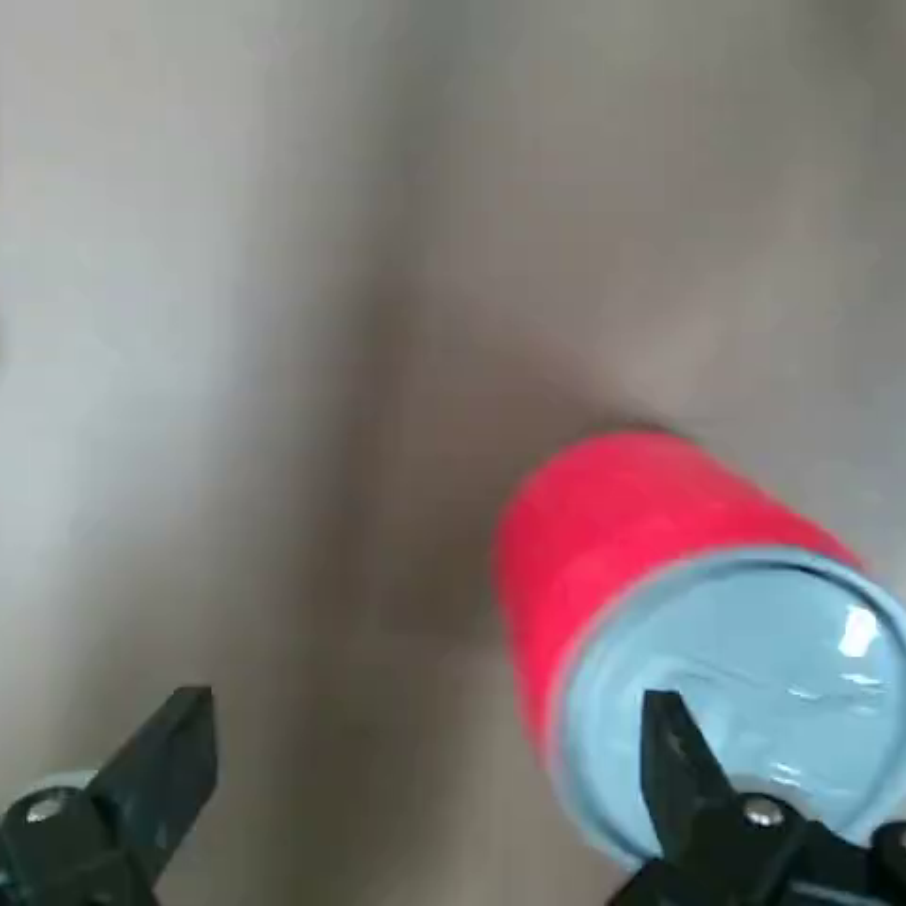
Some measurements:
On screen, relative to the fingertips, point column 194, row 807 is lower.
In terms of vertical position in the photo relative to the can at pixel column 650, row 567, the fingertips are further down.
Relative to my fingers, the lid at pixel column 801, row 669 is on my right.
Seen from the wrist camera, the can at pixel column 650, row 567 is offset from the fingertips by 8cm right.
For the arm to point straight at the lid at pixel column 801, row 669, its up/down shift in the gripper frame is 5cm down.
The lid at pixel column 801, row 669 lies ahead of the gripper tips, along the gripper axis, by 15cm.
